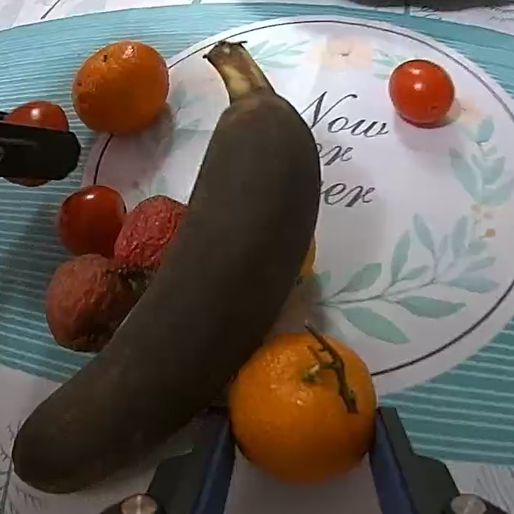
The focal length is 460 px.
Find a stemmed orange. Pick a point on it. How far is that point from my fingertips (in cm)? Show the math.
Where the fingertips would meet: at (304, 425), depth ≈ 12.9 cm
Stemmed orange: at (303, 406), depth ≈ 10.2 cm
Ahead = object depth − fingertip depth = 10.2 − 12.9 = -2.7 cm
Right of the fingertips ≈ -0.1 cm
Down from the fingertips ≈ -1.2 cm
Total distance = √(ahead² + right² + down²) = √((-2.7)² + (-0.1)² + (-1.2)²) = 3.0 cm
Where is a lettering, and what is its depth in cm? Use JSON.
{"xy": [346, 194], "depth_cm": 17.6}
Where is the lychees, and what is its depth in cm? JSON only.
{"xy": [150, 235], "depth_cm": 14.1}
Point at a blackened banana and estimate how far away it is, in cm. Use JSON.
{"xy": [193, 292], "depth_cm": 11.0}
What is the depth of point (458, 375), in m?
0.15
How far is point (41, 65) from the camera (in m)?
0.23
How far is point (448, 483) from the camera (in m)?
0.09
